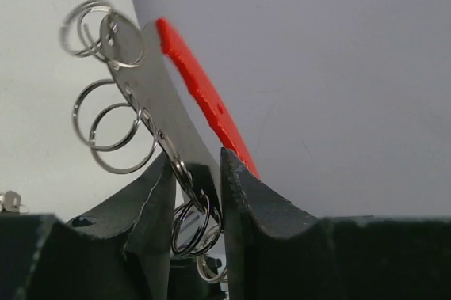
how far r the fingers from the tiny silver metal key at (9, 199)
(in inches) -> 14.0 inches
